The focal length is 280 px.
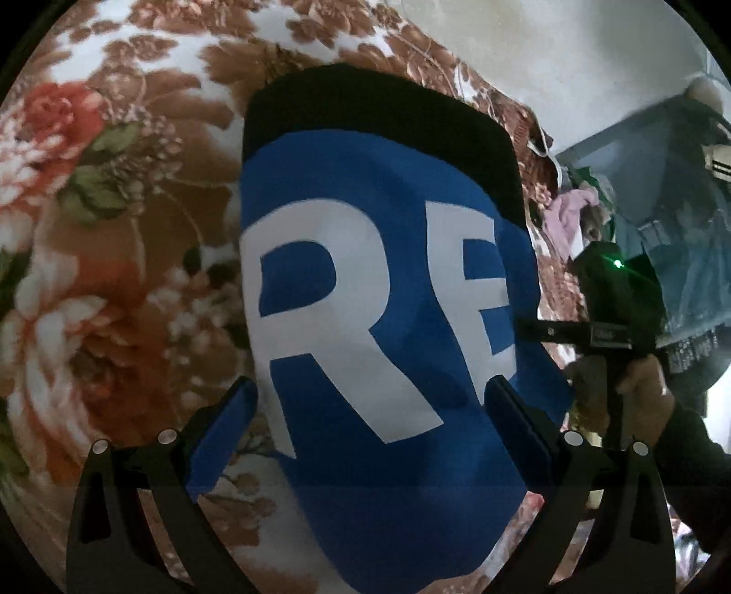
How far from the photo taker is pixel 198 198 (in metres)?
0.140

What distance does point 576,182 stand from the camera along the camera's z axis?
0.862 meters

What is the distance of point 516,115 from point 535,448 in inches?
37.12

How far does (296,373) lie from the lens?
10.6 centimetres

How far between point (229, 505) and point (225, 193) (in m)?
0.183

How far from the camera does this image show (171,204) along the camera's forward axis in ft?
0.418

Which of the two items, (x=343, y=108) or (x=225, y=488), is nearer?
(x=225, y=488)

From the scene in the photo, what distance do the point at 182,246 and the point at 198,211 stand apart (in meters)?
0.025

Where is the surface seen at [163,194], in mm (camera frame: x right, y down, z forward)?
(-124, -64, 124)

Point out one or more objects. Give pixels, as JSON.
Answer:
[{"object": "floral blanket", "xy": [113, 274]}, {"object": "folded garment", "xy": [379, 320]}]

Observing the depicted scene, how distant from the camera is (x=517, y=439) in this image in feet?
0.258

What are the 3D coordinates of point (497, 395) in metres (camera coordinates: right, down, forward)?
(0.050, 0.037, 0.098)

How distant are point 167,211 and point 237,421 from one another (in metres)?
0.125

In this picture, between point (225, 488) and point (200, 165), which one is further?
point (200, 165)

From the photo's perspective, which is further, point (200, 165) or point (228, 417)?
point (200, 165)

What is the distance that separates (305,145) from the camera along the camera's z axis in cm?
12.1

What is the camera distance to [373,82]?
13.6 cm

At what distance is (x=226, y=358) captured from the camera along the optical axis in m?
0.132
